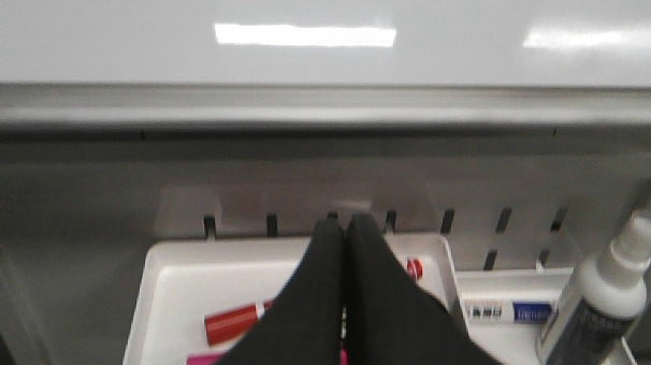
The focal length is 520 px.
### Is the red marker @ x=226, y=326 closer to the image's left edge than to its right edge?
Yes

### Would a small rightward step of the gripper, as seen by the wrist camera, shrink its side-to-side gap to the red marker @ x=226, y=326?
No

